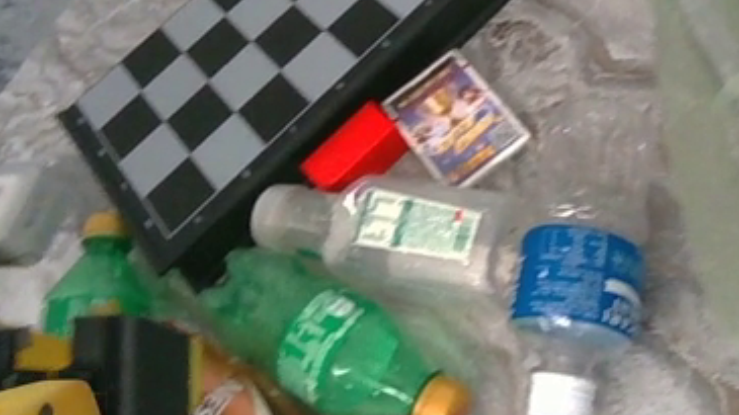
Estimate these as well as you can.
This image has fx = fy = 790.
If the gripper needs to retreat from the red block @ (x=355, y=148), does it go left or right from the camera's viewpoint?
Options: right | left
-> right
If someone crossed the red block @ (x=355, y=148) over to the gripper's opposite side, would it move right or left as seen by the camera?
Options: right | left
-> right
